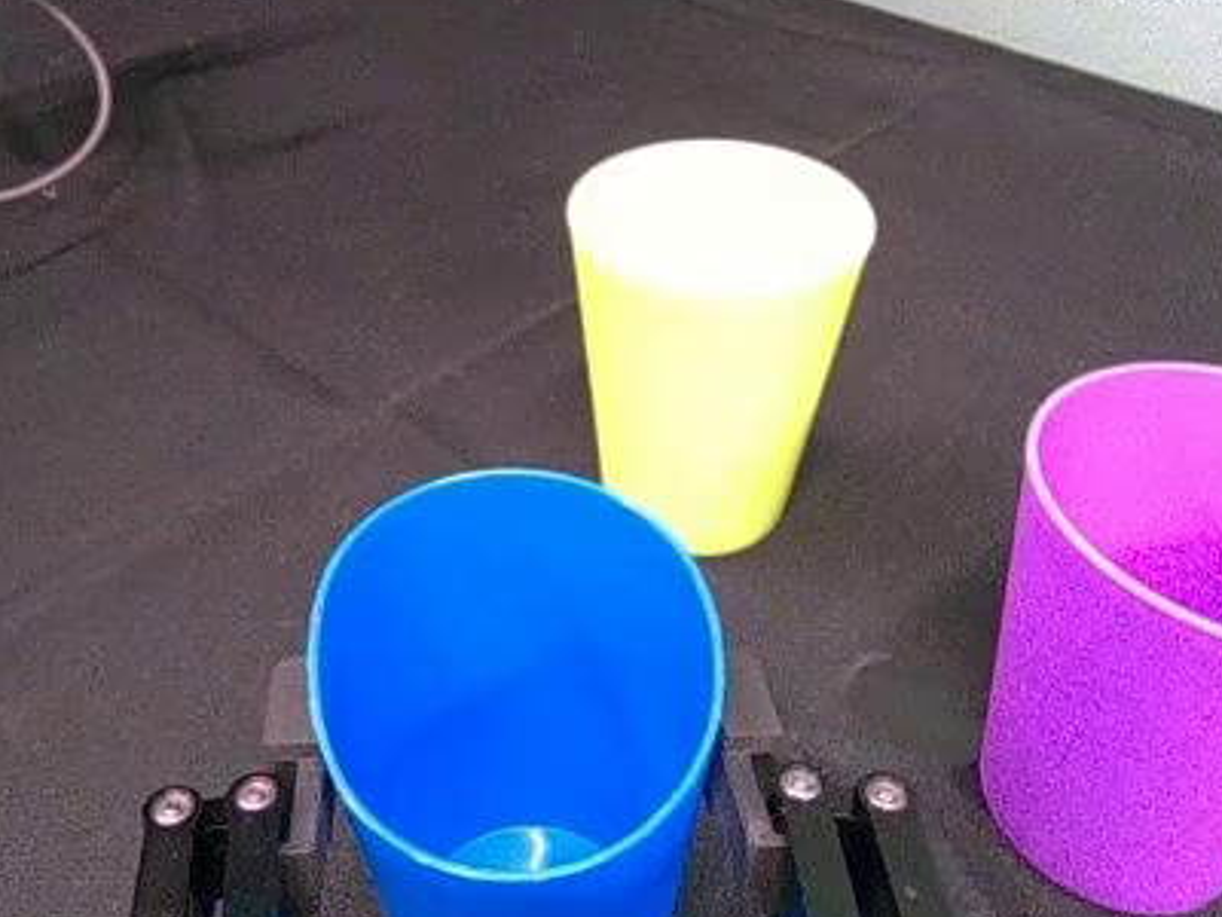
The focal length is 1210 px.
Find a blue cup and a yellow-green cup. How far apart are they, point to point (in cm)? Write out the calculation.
Blue cup: at (511, 658), depth: about 19.3 cm
Yellow-green cup: at (722, 252), depth: about 26.3 cm
Gap in the image plane: about 8.5 cm
Depth gap = 26.3 - 19.3 = 7.0 cm
Total distance = sqrt(gap in the image plane^2 + depth gap^2) = sqrt(8.5^2 + 7.0^2) = 11.0 cm
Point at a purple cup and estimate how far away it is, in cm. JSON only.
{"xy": [1199, 673], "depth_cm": 16.5}
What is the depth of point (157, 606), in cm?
28.2
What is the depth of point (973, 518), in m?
0.291
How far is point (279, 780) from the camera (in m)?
0.157
